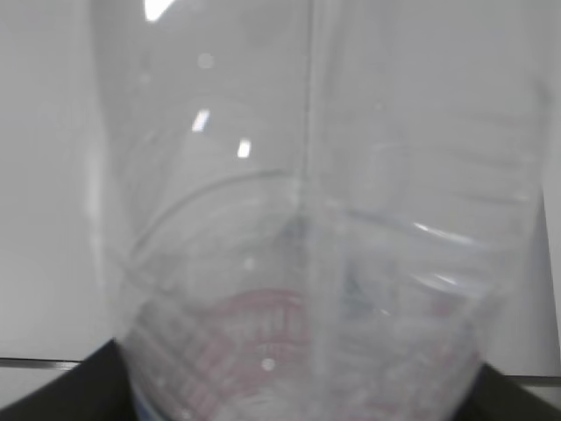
| the surface at x=518, y=132 distance from viewpoint | 29 centimetres |
| distance camera to the surface at x=24, y=103 | 30 centimetres |
| camera range to the surface at x=21, y=343 | 28 centimetres |
| the surface at x=542, y=367 depth from viewpoint | 31 centimetres |
| the surface at x=14, y=146 distance from viewpoint | 30 centimetres |
| the surface at x=17, y=116 depth value | 30 centimetres |
| the surface at x=534, y=346 z distance from camera | 32 centimetres |
